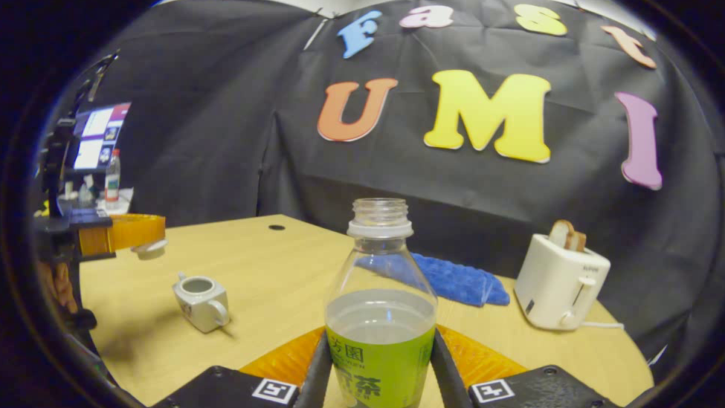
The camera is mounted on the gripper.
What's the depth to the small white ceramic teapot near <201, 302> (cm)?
Somewhere near 21.4 centimeters.

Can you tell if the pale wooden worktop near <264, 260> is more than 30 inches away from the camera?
no

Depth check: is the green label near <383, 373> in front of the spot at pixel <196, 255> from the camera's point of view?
yes

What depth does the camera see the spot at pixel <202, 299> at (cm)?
Roughly 21.8 centimeters from the viewpoint.

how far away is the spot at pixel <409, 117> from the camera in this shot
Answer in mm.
692 millimeters.

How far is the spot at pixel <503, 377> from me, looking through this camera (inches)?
About 2.3 inches.

